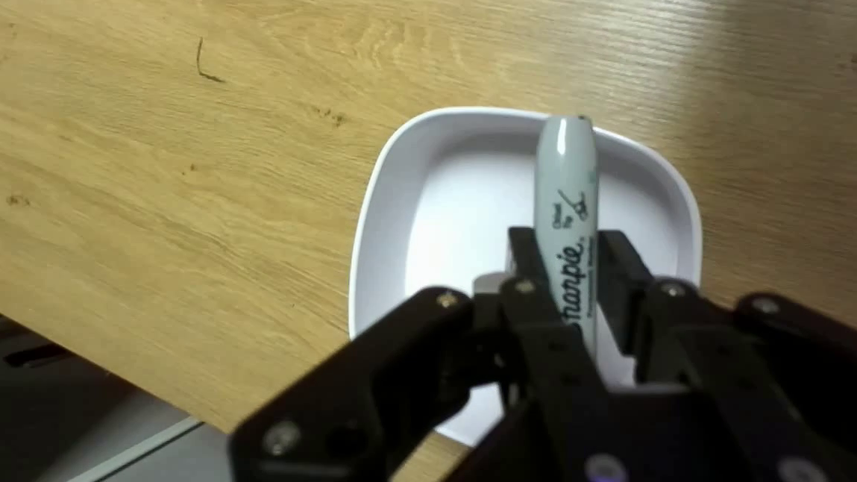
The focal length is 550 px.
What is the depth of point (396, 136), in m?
0.283
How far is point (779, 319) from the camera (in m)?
0.115
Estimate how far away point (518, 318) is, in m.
0.113
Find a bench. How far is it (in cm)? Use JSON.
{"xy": [200, 169], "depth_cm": 41.7}
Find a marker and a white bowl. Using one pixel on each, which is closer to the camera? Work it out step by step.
Marker: at (566, 175), depth ≈ 15.9 cm
White bowl: at (385, 239), depth ≈ 32.6 cm
Depths: 15.9 < 32.6
Closer to the camera: marker
